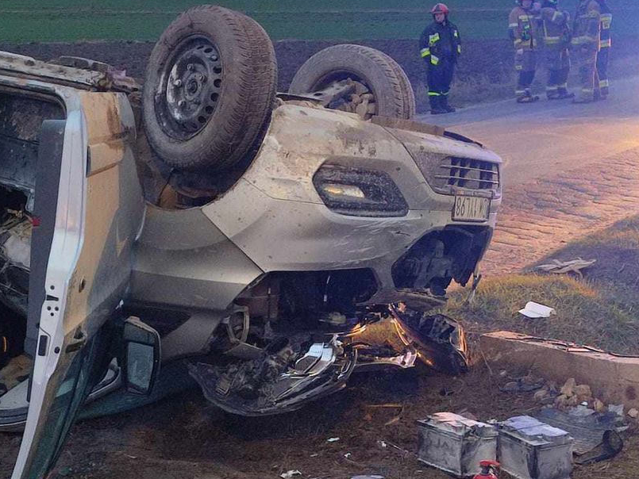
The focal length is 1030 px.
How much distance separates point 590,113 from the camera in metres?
15.7

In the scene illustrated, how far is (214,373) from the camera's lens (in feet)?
14.9

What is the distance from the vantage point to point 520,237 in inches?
340

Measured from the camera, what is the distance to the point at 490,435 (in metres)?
4.30

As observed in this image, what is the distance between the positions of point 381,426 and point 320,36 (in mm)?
22350

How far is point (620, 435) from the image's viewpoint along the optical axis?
4.60 meters

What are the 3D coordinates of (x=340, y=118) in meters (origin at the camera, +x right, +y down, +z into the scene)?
(0.10, -0.55, 4.70)

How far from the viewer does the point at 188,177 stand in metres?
4.55

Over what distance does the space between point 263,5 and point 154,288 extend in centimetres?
3180

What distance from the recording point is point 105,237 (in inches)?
151

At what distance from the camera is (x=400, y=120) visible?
502cm

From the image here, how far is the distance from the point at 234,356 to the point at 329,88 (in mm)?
1796

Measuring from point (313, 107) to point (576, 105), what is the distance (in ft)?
42.1

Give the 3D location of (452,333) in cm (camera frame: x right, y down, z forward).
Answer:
(68, 49, 535)

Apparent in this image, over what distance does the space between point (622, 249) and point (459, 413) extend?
135 inches

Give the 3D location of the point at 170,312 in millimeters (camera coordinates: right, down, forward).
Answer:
(-647, 318, 4424)

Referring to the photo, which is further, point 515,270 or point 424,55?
point 424,55

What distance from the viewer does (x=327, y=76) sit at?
5749 mm

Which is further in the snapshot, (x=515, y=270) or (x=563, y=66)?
(x=563, y=66)

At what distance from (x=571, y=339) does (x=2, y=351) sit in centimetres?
327

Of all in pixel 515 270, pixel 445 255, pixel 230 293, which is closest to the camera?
pixel 230 293

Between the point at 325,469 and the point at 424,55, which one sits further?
the point at 424,55

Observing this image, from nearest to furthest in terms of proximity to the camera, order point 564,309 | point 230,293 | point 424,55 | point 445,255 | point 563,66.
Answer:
point 230,293, point 445,255, point 564,309, point 424,55, point 563,66
